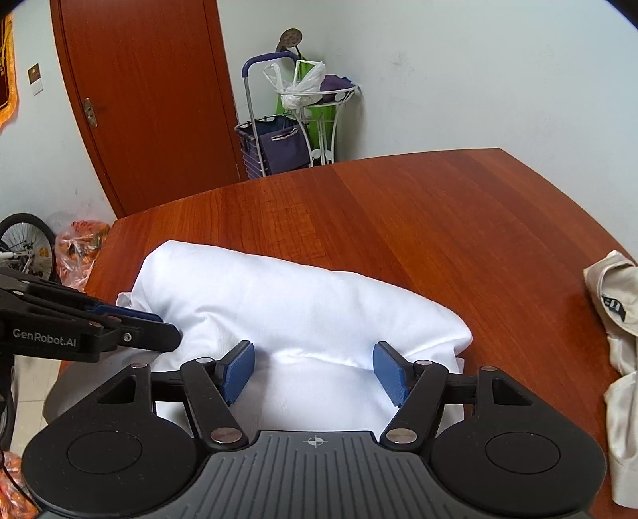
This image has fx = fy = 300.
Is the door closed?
Yes, it's closed.
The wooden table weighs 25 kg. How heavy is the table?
25 kg
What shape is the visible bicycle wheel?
Round
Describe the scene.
A folded white cloth lies on a reddish-brown wooden table, with black gripper jaws in front of it and a beige cloth item at the right edge. Behind the table are a closed wooden door, a trolley holding bags, and pale walls. Part of a wheel and some orange plastic bags are on the left.
Report the depth value at the point at column 213, row 33. (Unit: cm)
108.6 cm
